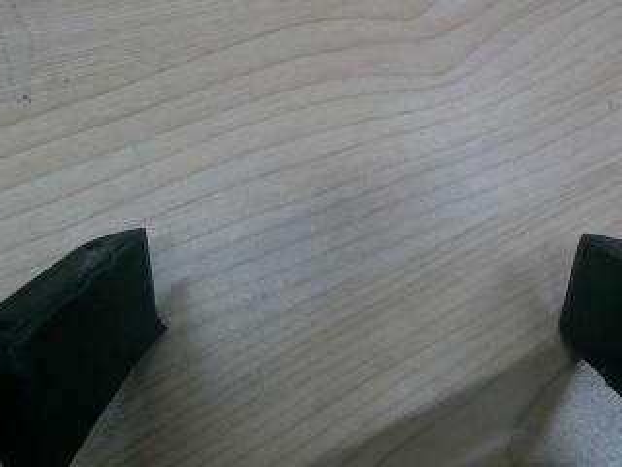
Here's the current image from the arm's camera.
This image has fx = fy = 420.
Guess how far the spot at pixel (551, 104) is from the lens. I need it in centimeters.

12.3 cm.

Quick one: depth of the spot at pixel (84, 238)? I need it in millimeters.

108 mm.

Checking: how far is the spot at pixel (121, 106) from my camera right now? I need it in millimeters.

125 mm.

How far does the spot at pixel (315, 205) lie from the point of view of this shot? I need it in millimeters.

110 mm.

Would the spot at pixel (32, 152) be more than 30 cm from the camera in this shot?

No.

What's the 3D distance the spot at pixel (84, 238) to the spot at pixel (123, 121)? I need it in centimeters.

3.7 cm.

